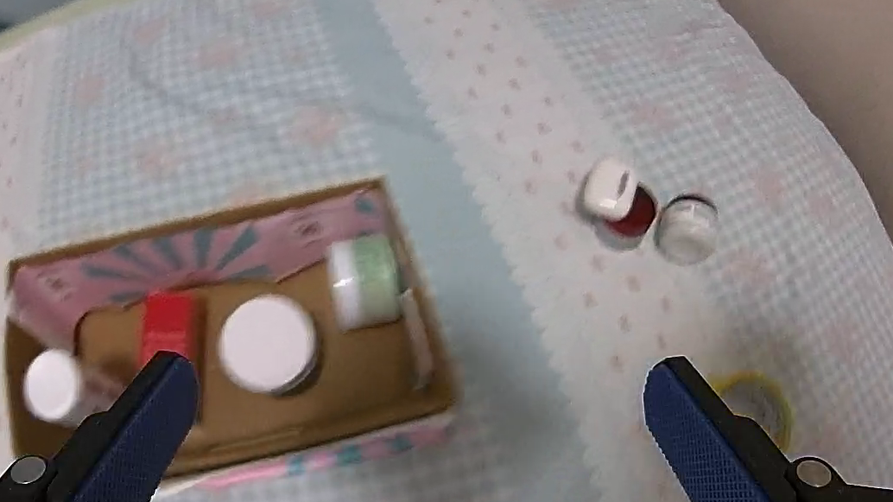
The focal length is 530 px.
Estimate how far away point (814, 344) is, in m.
0.438
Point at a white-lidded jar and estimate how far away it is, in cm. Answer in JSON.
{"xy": [266, 345], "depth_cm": 38.7}
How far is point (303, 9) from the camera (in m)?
0.649
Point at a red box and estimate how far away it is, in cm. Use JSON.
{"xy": [169, 325], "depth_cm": 39.9}
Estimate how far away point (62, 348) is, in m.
0.384
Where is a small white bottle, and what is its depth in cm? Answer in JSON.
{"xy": [54, 385], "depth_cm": 29.8}
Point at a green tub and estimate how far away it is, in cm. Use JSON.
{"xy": [370, 280], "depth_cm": 40.6}
